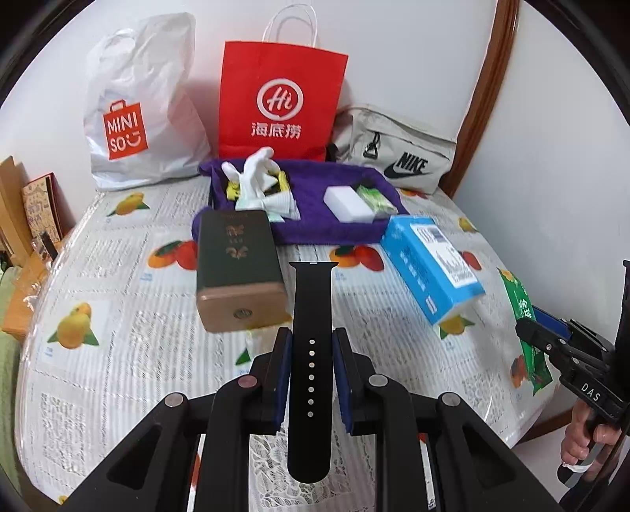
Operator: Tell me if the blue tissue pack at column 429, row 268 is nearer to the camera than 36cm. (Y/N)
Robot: Y
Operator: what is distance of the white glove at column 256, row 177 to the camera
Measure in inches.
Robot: Around 13.3in.
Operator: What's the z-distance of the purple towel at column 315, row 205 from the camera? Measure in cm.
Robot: The depth is 40.4cm.
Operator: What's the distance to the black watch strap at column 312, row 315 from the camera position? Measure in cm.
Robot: Close to 13.0cm.
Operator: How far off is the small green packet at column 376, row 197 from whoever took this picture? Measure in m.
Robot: It's roughly 0.421m from the lens.
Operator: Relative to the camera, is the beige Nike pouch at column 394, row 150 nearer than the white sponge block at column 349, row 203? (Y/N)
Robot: N
